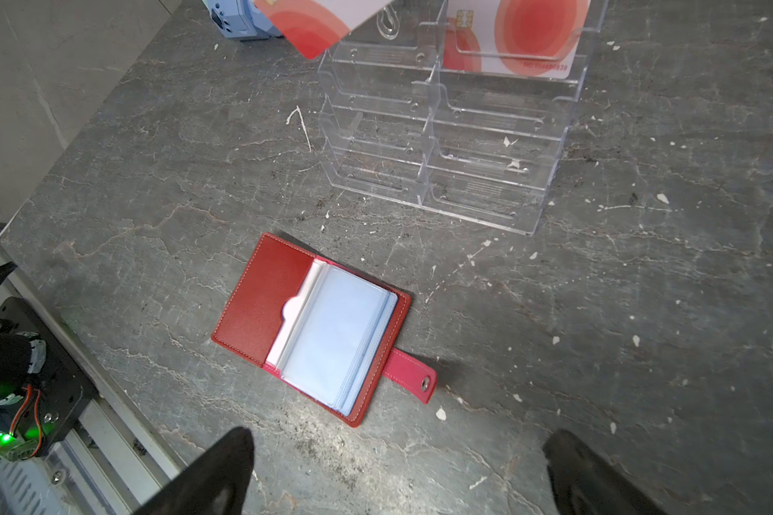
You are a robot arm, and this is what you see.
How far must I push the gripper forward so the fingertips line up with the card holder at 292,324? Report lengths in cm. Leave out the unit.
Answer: 15.5
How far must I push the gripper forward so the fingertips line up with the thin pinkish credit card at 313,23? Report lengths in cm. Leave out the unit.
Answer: 8.6
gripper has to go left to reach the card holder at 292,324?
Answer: Yes.
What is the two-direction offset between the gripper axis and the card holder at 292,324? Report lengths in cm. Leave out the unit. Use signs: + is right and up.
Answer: [-9.2, -7.1]
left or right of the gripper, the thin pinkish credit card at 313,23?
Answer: left
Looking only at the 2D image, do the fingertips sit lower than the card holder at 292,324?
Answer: Yes.
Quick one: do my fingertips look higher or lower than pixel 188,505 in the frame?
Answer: Higher.
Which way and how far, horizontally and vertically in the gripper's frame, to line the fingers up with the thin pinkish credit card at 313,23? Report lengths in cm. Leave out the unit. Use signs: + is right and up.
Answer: [-3.2, 11.5]
